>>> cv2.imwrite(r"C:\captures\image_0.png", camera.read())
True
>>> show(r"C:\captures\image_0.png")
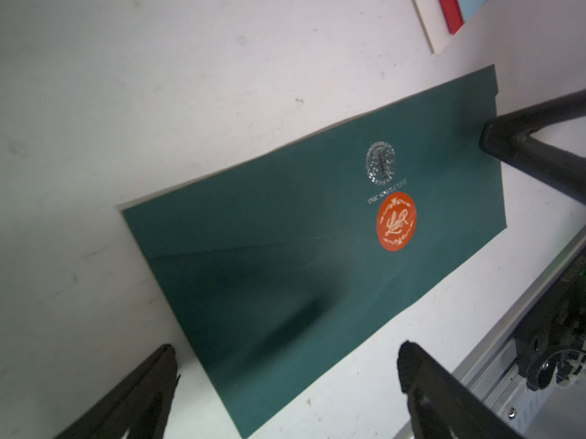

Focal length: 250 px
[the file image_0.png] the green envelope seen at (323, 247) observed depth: 0.118 meters
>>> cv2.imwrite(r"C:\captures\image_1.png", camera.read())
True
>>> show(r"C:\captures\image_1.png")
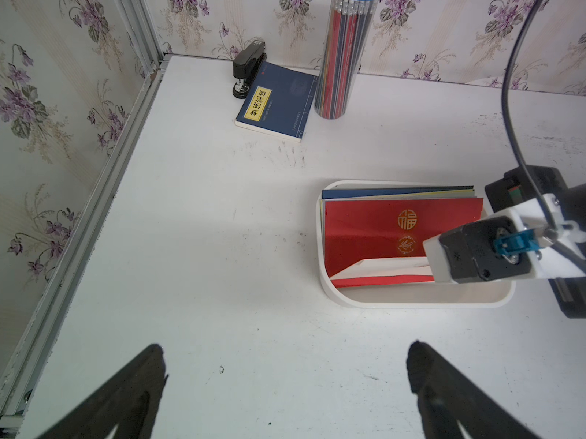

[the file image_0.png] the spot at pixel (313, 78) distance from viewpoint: 0.102 meters
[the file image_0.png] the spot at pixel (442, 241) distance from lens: 0.156 meters
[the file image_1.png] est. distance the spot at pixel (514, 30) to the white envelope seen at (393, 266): 0.611 meters
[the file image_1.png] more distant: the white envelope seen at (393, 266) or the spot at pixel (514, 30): the spot at pixel (514, 30)
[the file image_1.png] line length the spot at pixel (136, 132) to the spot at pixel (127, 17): 0.228 meters
